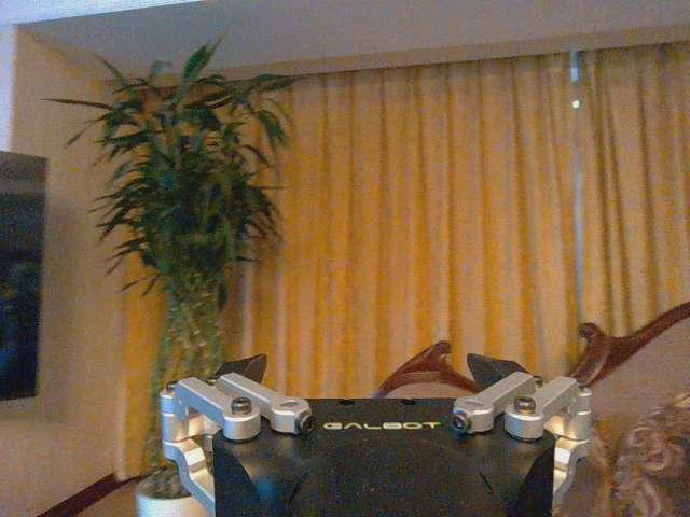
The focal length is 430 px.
How far is the surface at column 574, row 122 from where the picture was taken?
[A] 1.1 metres
[B] 4.3 metres
[C] 2.2 metres
[D] 0.6 metres
Answer: [C]
Say the depth of the surface at column 307, row 134.
[A] 1.7 metres
[B] 1.2 metres
[C] 2.4 metres
[D] 0.9 metres
Answer: [C]
Estimate the camera's range to the surface at column 17, row 438.
[A] 0.7 metres
[B] 1.8 metres
[C] 1.2 metres
Answer: [B]
The surface at column 38, row 17 — depth?
[A] 0.7 metres
[B] 0.5 metres
[C] 1.2 metres
[D] 1.8 metres
Answer: [D]
Estimate, in the real 3D scene, the distance from the surface at column 285, row 225 to the surface at column 561, row 217.
[A] 1.5 metres
[B] 0.8 metres
[C] 2.6 metres
Answer: [A]
What's the range from the camera to the surface at column 285, row 225?
[A] 0.7 metres
[B] 2.4 metres
[C] 4.3 metres
[D] 1.3 metres
Answer: [B]
